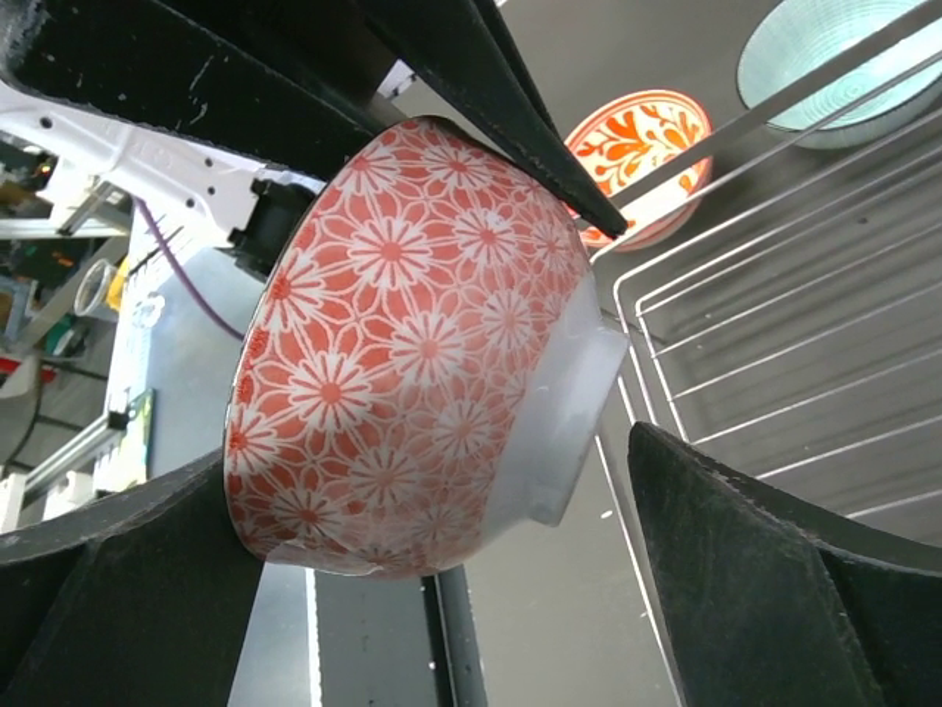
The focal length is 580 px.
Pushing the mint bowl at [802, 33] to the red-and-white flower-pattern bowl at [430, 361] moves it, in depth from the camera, closer
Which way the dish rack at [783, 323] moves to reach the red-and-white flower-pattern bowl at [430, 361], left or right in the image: left.
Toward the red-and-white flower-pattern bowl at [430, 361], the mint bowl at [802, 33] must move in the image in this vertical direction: down.
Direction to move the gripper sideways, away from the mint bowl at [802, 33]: left.
